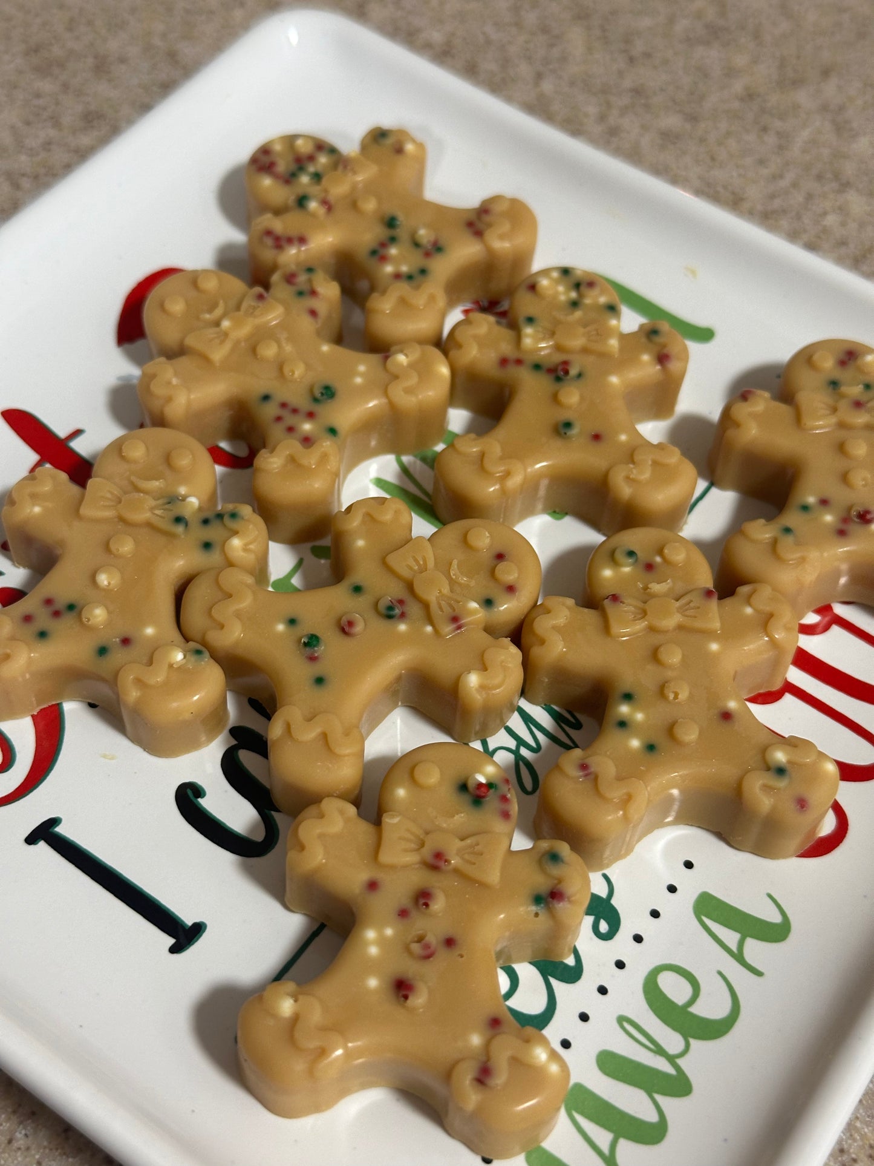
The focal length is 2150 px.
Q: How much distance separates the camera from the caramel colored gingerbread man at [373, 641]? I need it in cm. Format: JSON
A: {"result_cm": 36.3}
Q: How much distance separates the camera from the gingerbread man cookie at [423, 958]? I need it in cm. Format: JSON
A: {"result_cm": 33.5}
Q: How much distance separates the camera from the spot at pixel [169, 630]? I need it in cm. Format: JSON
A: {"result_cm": 36.5}
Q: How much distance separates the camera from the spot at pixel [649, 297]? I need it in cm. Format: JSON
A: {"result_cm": 43.4}
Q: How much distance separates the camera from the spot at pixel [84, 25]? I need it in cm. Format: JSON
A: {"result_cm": 51.9}
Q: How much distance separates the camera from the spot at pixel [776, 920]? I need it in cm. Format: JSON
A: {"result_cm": 35.6}
